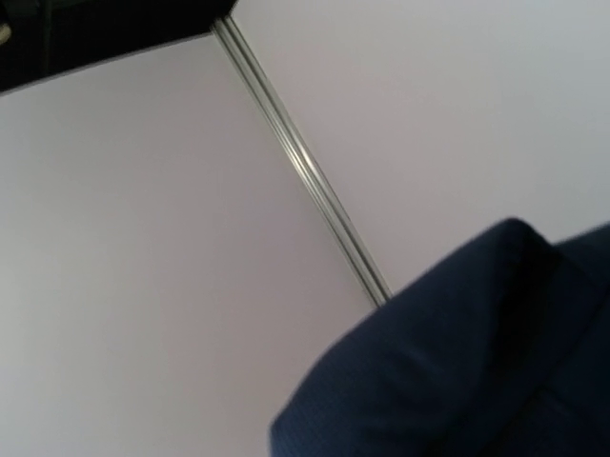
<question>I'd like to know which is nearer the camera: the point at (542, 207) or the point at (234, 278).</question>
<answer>the point at (542, 207)</answer>
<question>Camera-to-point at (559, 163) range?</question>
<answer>52.4 cm</answer>
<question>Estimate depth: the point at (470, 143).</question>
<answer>61.4 cm</answer>
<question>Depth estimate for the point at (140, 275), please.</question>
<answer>69.2 cm</answer>
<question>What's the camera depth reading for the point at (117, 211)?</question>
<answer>70.1 cm</answer>
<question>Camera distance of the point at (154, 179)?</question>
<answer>74.3 cm</answer>
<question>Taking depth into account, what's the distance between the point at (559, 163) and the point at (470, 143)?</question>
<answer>12.4 cm</answer>
